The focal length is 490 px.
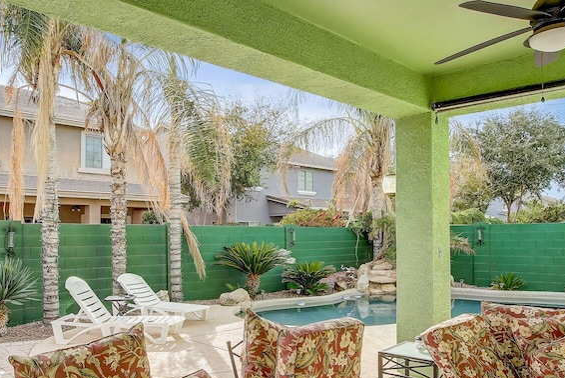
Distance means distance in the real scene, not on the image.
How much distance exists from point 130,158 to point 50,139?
1.42 m

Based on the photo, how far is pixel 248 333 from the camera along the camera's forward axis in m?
3.27

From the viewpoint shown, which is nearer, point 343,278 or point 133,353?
point 133,353

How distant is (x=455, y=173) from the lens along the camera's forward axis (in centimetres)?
1469

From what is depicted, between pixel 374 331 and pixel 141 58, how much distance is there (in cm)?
592

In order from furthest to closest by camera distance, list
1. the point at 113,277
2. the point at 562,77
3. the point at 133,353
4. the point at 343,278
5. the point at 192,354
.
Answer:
the point at 343,278, the point at 113,277, the point at 192,354, the point at 562,77, the point at 133,353

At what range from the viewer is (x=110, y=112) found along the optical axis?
8.34 metres

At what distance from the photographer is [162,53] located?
849 centimetres

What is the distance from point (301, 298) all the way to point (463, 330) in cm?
701

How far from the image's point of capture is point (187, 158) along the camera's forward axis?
29.9 feet

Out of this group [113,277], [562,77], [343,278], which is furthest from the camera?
[343,278]

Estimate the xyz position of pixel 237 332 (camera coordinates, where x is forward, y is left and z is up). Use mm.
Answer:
(7258, 697, -2177)

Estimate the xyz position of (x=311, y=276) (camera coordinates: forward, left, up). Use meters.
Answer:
(11.50, -0.68, -2.08)

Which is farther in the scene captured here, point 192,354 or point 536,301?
point 536,301

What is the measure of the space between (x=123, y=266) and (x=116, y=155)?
195 centimetres

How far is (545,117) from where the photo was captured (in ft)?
65.3

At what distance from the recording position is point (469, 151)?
13028 mm

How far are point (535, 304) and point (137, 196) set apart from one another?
1026 centimetres

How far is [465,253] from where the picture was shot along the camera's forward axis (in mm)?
13073

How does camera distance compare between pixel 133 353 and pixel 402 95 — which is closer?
pixel 133 353

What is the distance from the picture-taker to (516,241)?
12496 millimetres

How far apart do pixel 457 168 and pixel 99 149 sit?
34.8 ft

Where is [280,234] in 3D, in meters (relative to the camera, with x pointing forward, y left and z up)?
(12.01, 0.08, -1.14)
